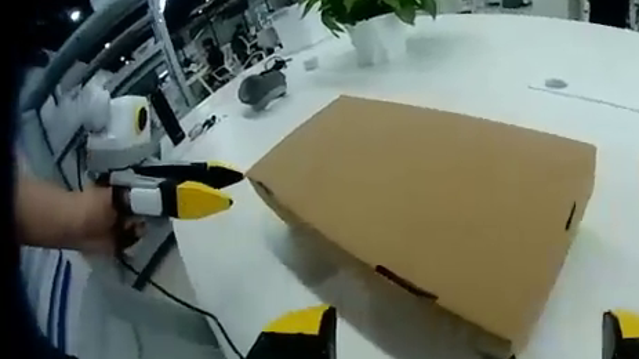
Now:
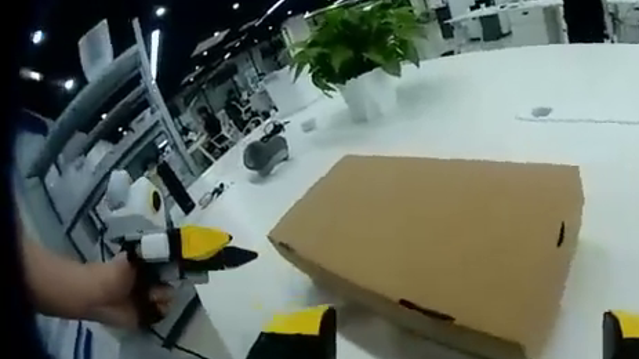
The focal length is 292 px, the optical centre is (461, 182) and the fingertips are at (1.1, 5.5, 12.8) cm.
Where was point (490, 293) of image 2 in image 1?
[485, 275]
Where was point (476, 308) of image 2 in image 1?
[462, 288]
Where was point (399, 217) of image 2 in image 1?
[391, 168]
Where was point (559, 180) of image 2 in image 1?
[574, 156]
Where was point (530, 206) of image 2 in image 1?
[540, 179]
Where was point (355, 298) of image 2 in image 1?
[329, 254]
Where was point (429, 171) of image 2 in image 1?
[432, 123]
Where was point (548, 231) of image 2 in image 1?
[557, 210]
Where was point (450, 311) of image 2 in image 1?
[433, 288]
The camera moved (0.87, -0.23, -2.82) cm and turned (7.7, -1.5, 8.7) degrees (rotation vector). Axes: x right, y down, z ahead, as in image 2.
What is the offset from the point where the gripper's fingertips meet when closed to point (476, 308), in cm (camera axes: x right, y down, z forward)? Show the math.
Match in image 1: (462, 288)
Lens distortion: too large to triangulate
Depth by eye ~ 15.4 cm
Right of the camera ~ 0.9 cm
Down from the camera ~ 7.1 cm
Offset = (right, down, depth) - fingertips = (0.9, 7.1, 15.4) - (1.1, 5.5, 12.8) = (-0.2, 1.6, 2.6) cm
Would the fingertips close on that exact spot? no
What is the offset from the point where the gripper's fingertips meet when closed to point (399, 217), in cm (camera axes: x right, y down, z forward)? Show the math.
Match in image 1: (391, 168)
Lens distortion: small
Without the rotation = (391, 168) rotated by (-7.7, 1.5, -8.7) degrees = (400, 217)
Shift in x = 400 - 399 = 1 px, too small to triangulate
Depth by eye ~ 23.6 cm
Right of the camera = (x - centre x) * depth / focal length = (399 - 461) * 23.6 / 292 = -5.0 cm
Down from the camera = (y - centre y) * depth / focal length = (217 - 182) * 23.6 / 292 = 2.8 cm
Offset = (right, down, depth) - fingertips = (-5.0, 2.8, 23.6) - (1.1, 5.5, 12.8) = (-6.1, -2.7, 10.8) cm
Would the fingertips close on that exact spot? no
